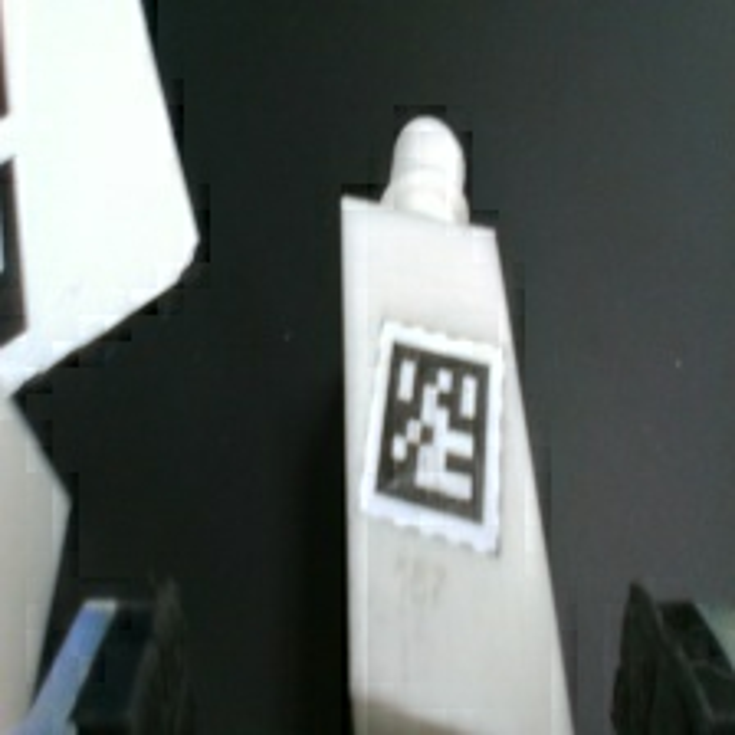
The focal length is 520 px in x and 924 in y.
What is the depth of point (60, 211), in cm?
16.9
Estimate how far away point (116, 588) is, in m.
0.127
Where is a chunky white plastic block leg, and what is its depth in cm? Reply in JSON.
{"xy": [454, 618], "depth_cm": 8.6}
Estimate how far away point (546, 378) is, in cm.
14.4
